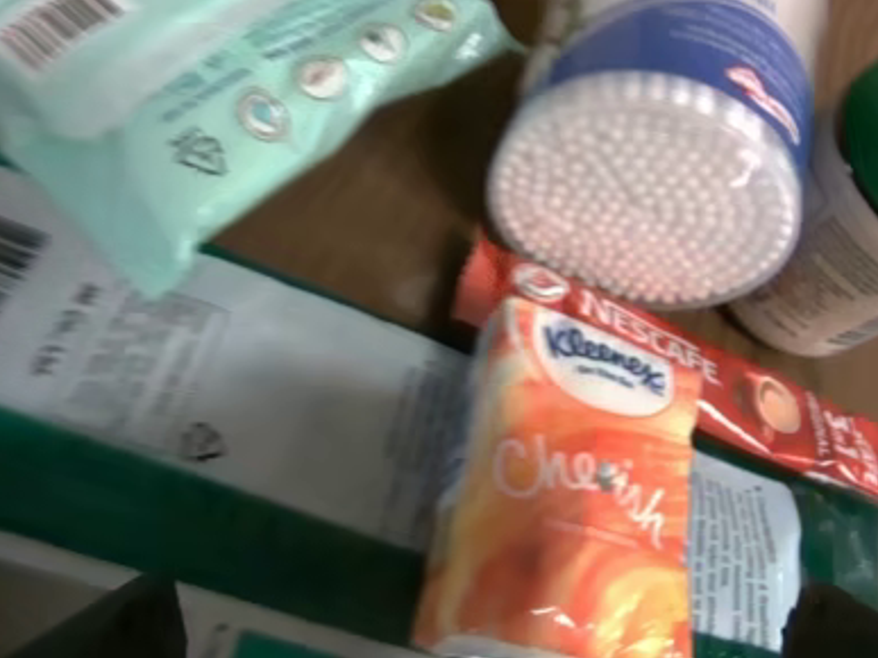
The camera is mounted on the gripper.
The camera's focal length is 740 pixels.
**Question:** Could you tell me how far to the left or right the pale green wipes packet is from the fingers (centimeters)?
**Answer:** 7.1 centimetres left

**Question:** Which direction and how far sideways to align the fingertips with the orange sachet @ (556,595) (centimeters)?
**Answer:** 1.2 centimetres right

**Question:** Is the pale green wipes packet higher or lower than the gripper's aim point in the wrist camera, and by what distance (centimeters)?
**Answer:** 5.8 centimetres up

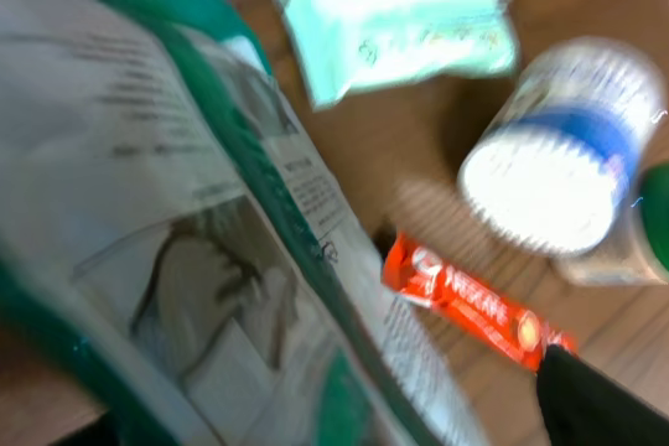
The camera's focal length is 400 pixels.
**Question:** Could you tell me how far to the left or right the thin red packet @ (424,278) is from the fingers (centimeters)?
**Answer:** 1.5 centimetres right

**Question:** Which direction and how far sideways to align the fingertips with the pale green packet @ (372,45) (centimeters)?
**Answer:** 0.9 centimetres left

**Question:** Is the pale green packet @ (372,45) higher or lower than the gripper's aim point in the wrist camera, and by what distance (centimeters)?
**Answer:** 6.5 centimetres up

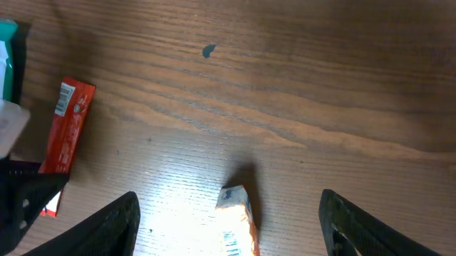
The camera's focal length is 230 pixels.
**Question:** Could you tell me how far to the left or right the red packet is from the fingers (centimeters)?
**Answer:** 16.2 centimetres left

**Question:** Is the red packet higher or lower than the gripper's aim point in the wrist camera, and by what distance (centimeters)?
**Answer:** 0.3 centimetres up

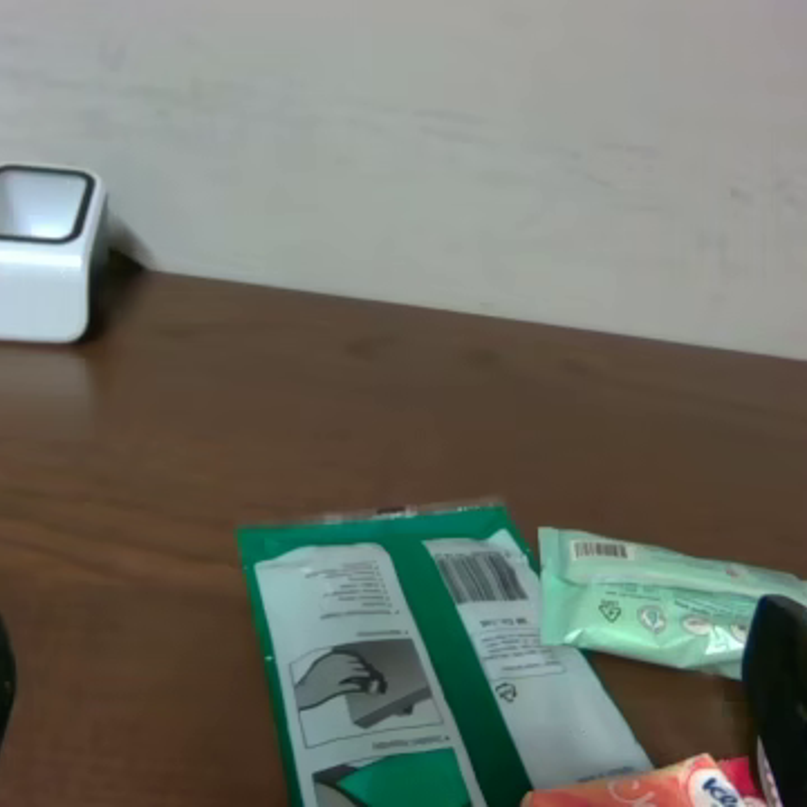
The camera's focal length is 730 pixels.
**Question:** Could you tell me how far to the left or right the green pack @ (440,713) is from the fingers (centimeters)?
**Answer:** 2.7 centimetres right

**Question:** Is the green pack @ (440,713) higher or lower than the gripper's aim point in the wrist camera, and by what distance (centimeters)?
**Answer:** 14.3 centimetres down

